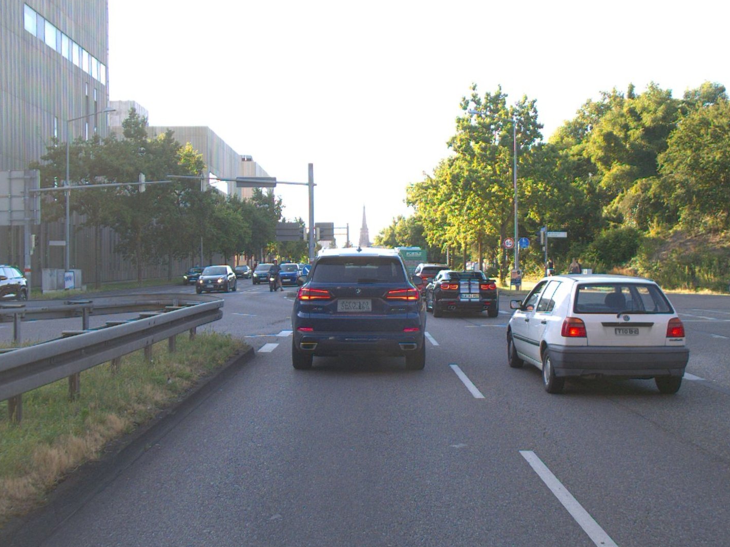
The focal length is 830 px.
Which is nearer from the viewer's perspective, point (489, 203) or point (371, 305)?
point (371, 305)

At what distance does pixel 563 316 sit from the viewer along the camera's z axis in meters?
9.90

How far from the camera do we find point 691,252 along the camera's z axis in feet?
157

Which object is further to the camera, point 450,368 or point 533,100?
point 533,100

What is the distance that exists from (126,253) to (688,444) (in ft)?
221

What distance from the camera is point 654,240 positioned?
55.7m

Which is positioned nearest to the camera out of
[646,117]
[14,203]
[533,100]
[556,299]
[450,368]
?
[556,299]

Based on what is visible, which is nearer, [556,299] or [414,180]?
[556,299]

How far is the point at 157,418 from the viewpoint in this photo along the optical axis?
767 cm

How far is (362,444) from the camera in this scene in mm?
7374

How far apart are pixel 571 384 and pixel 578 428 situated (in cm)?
150

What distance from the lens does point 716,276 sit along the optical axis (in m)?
44.4

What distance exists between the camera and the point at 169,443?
24.1 feet

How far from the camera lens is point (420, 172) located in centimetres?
6288

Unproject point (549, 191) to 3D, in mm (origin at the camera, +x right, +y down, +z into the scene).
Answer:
(10797, -4570, 48302)

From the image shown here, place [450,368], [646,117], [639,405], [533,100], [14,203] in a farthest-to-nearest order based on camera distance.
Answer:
[646,117] > [533,100] > [14,203] > [450,368] > [639,405]

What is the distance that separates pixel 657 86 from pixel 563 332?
59.0 meters

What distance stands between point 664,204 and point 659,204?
1.33 feet

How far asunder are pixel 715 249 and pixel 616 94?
2880cm

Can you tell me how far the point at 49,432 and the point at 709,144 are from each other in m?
47.8

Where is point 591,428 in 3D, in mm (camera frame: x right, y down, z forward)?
(2233, 1455, 8140)

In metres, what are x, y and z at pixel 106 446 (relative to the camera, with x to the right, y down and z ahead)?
(-2.02, 1.29, 6.50)

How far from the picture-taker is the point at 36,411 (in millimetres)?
7012
